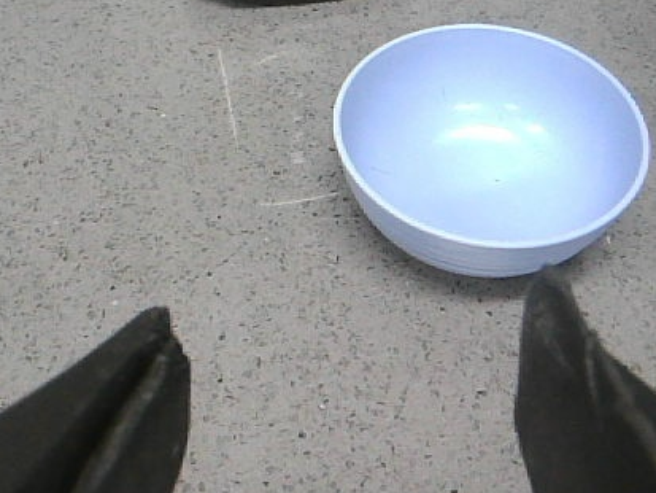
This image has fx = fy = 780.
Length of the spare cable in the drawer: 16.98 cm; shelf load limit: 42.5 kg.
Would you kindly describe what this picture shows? An empty light blue bowl sits on a speckled surface, with dark, blurry gripper fingers at the lower left and right and part of a dark object at the top edge.
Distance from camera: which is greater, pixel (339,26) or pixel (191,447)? It would be pixel (339,26).
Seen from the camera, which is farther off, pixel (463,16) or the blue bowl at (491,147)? Pixel (463,16) is the farther one.
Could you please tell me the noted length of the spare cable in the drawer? 16.98 cm
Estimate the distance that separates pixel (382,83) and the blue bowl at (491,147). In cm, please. They're about 6.5 cm apart.
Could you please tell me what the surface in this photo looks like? Grey-beige with dark speckles
